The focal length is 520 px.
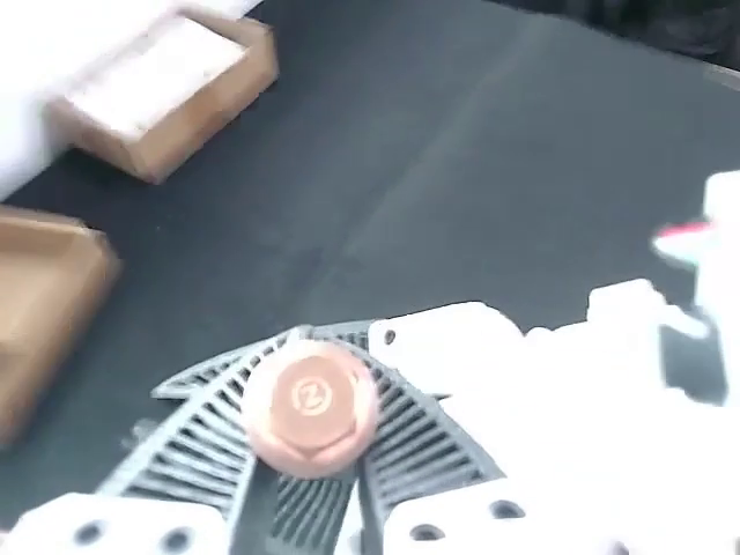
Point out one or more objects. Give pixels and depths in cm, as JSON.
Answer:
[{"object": "copper-coloured flanged metal bolt", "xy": [310, 399], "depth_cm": 9.1}]

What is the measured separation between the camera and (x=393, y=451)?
0.303 feet

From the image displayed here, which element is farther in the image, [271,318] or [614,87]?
[614,87]

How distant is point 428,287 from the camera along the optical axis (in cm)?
36.1

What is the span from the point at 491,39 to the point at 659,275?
9.62 inches

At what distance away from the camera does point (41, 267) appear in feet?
1.172

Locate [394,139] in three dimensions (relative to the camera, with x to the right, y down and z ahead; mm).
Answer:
(20, -108, 410)

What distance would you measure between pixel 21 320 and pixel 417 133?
30.8cm

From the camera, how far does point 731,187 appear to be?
0.398 meters

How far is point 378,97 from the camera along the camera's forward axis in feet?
1.405

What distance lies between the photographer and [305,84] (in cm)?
43.6

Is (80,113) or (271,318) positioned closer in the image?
(271,318)

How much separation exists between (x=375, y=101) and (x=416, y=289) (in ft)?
0.552

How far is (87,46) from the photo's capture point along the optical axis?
43.8cm

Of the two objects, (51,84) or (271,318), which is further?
(51,84)

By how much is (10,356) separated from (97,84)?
0.744ft

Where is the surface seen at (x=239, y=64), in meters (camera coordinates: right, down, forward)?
(-0.107, -0.175, 0.431)

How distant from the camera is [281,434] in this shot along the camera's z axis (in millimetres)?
88
